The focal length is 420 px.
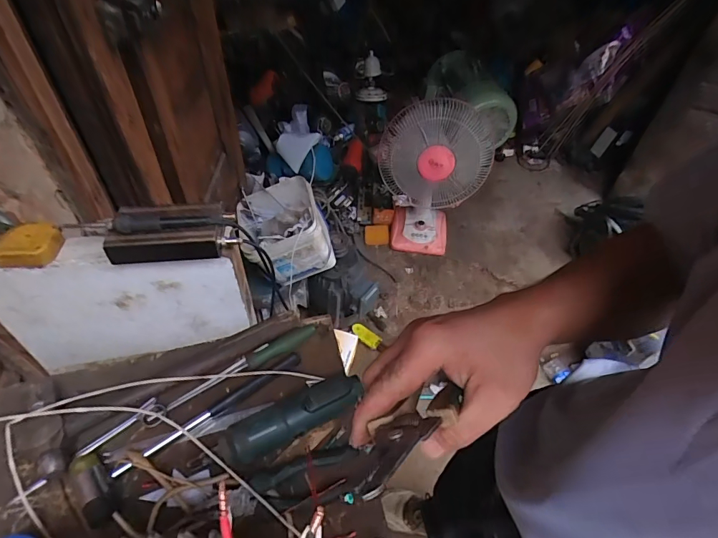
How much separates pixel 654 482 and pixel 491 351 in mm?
100

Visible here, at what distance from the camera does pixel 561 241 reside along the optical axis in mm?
1777

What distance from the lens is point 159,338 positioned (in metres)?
0.706

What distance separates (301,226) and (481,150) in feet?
2.372

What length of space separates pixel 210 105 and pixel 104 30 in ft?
1.828

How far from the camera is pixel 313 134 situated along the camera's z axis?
175.5cm

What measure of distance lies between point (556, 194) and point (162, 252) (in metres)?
1.864

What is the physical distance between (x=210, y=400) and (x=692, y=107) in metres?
1.875

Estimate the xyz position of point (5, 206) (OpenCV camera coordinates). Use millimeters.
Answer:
(-548, -97, 650)

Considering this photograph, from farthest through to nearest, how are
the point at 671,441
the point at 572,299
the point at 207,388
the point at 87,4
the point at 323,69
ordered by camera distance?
the point at 323,69 → the point at 87,4 → the point at 207,388 → the point at 572,299 → the point at 671,441

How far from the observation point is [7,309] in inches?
23.99

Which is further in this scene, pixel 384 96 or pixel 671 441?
pixel 384 96

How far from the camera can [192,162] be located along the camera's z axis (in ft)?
3.655

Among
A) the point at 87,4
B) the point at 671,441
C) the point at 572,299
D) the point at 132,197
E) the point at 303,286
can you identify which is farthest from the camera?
the point at 303,286

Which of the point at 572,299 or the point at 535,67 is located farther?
the point at 535,67

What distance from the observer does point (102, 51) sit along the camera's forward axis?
29.47 inches

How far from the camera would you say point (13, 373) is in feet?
2.909

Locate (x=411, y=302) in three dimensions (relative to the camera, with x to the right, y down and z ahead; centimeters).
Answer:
(19.5, 12.7, 158.7)

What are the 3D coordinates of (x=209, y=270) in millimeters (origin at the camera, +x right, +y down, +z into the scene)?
(-215, 1, 606)

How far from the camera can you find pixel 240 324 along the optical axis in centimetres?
71.3

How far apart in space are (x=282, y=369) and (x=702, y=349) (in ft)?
1.510

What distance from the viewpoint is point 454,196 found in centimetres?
157.9

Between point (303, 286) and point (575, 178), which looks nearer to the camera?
point (303, 286)
